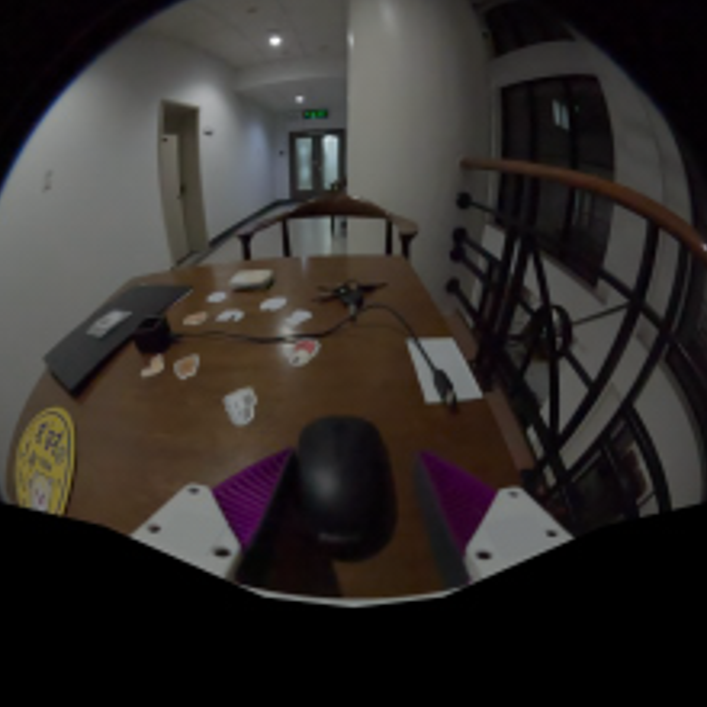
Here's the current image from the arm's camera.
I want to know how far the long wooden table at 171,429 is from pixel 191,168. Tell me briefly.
I'd say 3.8 m.
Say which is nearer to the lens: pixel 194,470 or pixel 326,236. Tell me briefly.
It looks like pixel 194,470 is nearer.
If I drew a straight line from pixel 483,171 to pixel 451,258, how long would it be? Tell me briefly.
It comes to 0.5 m.
